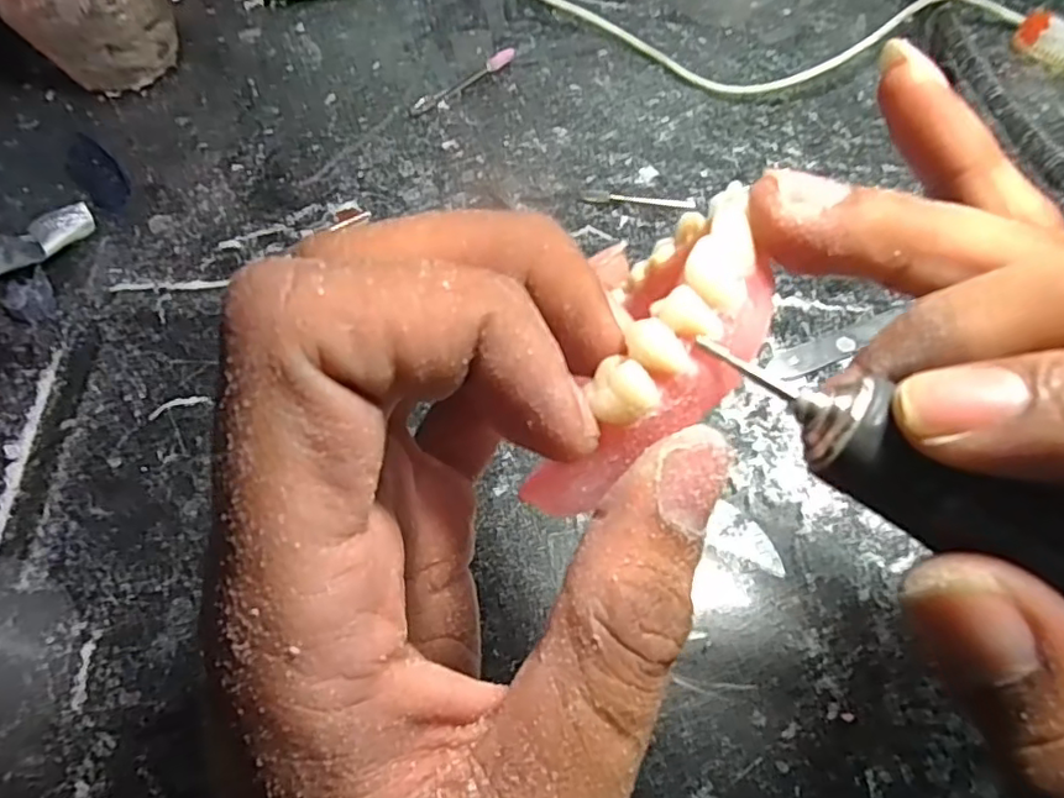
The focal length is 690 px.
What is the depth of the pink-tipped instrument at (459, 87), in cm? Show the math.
Endpoints: (411, 115), (516, 51)
Actual span ≈ 6.1 cm
Span in the image = √((516 − 411)² + (115 − 51)²) = 123 px
Depth = focal length × actual span ÷ span in the image = 690 × 6.1 ÷ 123 = 34.2 cm
